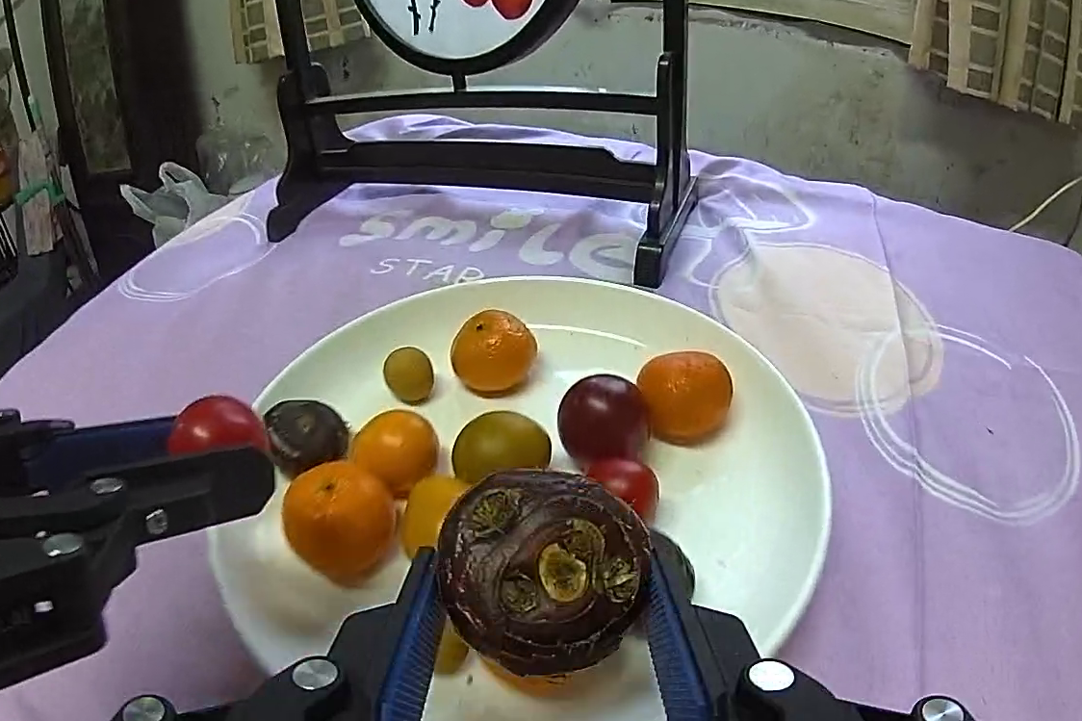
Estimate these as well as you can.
Q: From the camera's point of view, which is nearer: the dark wrinkled fruit at [544, 558] or the white plate at [747, 502]?
A: The dark wrinkled fruit is nearer.
Q: 0.07m wide hole, the dark wrinkled fruit at [544, 558] pass or not
Answer yes or no.
A: Yes
Q: hey which is further back, the purple cloth or the red tomato at [213, 420]
A: Looks like the purple cloth.
